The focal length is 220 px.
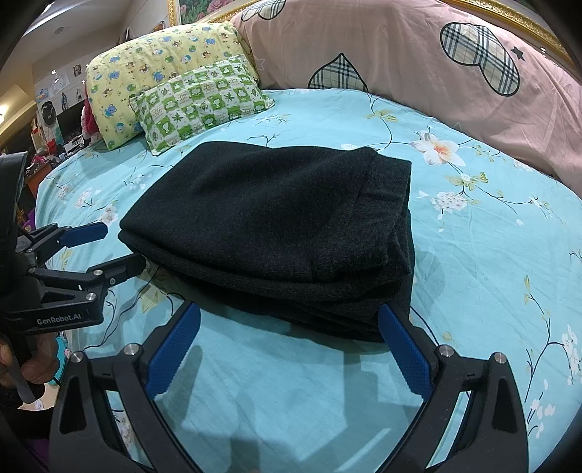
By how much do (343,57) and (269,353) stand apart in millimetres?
615

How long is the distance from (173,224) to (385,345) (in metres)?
0.18

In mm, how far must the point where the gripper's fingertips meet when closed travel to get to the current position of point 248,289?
27

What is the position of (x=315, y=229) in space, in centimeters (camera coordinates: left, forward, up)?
(-1.7, 14.2, 0.6)

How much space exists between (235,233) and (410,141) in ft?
1.22

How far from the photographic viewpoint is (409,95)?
380mm

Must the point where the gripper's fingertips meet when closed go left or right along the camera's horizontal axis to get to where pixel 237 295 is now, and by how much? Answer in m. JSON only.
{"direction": "left", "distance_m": 0.040}

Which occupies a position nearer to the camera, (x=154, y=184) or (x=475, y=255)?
(x=475, y=255)

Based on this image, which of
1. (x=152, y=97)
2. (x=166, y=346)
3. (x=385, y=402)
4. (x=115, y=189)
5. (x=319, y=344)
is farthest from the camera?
(x=152, y=97)

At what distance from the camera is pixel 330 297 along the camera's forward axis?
123 millimetres

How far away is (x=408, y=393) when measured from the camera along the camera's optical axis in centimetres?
10.2

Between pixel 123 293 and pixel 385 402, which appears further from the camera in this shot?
pixel 123 293

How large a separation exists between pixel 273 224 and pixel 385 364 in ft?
0.40

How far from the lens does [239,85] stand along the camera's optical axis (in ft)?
1.60

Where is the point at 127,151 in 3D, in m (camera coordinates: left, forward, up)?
(0.444, 0.456, 0.241)

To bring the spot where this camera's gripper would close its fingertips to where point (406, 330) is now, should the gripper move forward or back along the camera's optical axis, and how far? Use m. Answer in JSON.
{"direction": "back", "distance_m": 0.046}

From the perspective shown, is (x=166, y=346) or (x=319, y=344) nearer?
(x=166, y=346)

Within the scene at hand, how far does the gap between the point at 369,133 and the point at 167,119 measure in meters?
0.46

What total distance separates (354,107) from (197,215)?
44.3 centimetres

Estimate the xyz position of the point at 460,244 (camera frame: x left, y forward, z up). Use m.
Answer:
(-0.175, 0.179, -0.006)

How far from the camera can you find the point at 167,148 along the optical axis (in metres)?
0.43

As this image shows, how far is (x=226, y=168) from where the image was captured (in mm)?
183

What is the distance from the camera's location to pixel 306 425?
101mm

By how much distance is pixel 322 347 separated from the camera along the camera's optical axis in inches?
5.56

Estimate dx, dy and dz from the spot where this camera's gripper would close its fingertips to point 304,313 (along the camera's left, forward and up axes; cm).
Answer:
(-0.9, 1.2, -1.2)

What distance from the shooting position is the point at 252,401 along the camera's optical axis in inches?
4.57

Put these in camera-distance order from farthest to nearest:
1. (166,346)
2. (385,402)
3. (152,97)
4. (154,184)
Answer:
(152,97), (154,184), (385,402), (166,346)
